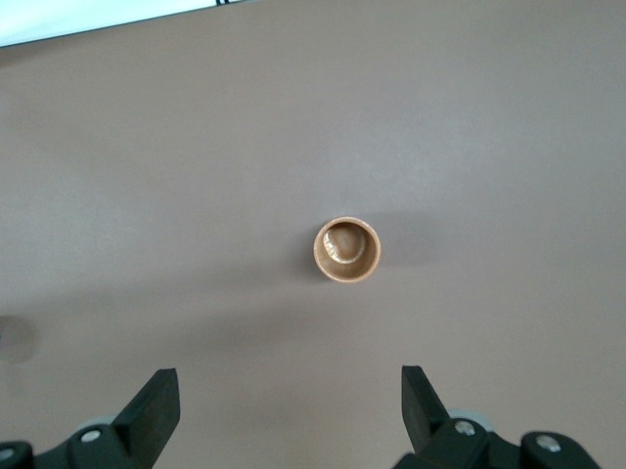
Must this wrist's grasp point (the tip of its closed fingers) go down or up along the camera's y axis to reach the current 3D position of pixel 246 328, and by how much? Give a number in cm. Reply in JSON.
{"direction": "down", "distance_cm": 8.9}

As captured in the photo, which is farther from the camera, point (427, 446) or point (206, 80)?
point (206, 80)

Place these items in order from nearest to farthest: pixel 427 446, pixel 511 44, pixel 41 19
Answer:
1. pixel 427 446
2. pixel 511 44
3. pixel 41 19

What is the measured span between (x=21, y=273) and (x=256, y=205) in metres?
0.414

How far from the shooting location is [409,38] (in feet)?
1.822

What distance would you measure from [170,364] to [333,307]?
0.285 m

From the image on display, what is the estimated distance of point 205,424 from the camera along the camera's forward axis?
62.4 centimetres

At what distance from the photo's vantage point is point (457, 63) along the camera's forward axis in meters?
0.554

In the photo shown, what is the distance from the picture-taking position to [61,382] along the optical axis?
2.077ft

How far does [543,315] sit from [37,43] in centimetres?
89.4

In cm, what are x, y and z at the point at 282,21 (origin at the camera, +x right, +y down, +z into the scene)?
(-5.0, -32.4, 56.5)

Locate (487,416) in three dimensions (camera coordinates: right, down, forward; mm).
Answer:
(272, 286, 593)

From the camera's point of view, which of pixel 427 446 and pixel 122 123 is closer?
pixel 427 446

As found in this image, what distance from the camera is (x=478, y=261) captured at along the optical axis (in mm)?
574

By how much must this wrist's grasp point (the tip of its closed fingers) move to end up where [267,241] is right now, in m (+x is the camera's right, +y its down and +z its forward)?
(-0.064, -0.051, 0.429)

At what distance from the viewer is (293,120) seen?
0.575 meters

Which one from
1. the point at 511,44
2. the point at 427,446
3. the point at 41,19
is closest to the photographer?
the point at 427,446

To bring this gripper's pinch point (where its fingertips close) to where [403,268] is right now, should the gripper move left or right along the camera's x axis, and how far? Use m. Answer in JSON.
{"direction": "right", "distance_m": 0.146}

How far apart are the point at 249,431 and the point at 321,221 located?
36.6 centimetres

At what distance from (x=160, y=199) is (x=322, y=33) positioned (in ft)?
1.167

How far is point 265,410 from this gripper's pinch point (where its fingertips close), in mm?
510

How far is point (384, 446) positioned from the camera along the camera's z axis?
23.94 inches

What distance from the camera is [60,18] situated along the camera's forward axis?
0.582 meters

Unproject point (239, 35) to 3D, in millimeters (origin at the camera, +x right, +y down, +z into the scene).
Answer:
(-116, -305, 571)

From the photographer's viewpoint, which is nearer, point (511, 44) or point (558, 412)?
point (511, 44)

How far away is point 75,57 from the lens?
58.9cm

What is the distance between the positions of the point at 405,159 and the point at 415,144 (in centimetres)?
2.7
